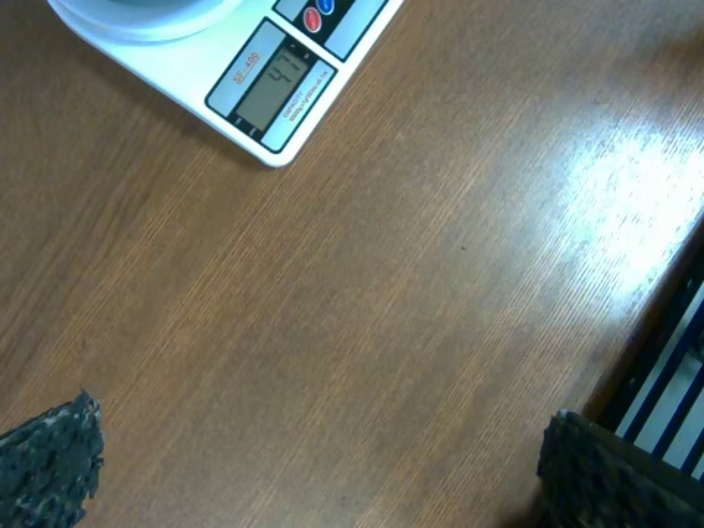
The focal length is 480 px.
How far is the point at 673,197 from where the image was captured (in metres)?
0.331

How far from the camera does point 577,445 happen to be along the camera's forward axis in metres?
0.090

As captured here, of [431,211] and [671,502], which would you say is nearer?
[671,502]

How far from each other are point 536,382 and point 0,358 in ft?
1.100

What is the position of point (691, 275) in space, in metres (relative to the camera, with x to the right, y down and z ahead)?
(0.223, 0.007, 0.322)

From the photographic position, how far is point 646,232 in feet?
1.072

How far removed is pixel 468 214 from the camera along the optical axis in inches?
12.43

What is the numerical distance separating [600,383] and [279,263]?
0.222m

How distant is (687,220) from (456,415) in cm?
20.5

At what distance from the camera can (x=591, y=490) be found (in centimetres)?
8.5

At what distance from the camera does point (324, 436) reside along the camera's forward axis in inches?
11.62

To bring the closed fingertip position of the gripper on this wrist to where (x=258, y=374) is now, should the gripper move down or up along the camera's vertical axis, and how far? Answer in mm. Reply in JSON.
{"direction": "down", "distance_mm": 35}

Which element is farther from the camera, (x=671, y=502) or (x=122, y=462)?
(x=122, y=462)

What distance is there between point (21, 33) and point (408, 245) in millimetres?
288

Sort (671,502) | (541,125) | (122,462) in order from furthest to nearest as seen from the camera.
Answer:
(541,125), (122,462), (671,502)

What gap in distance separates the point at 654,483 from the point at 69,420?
0.310 feet

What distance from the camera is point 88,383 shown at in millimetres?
283

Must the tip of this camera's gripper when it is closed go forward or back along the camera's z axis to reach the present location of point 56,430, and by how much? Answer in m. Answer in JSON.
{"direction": "back", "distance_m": 0.017}

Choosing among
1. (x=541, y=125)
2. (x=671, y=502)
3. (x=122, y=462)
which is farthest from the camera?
(x=541, y=125)

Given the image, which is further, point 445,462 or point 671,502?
point 445,462

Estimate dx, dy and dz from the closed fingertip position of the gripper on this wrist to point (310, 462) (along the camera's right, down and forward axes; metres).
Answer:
(-0.021, 0.089, 0.198)

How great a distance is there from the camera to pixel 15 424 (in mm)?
277

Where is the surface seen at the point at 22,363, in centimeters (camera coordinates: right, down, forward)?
(-20.2, 6.1, 28.0)

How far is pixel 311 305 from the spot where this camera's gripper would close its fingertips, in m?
0.207

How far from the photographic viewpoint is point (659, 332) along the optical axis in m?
0.313

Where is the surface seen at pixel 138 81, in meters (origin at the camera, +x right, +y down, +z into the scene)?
(-0.139, -0.119, 0.302)

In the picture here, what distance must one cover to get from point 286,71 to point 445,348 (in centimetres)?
20.0
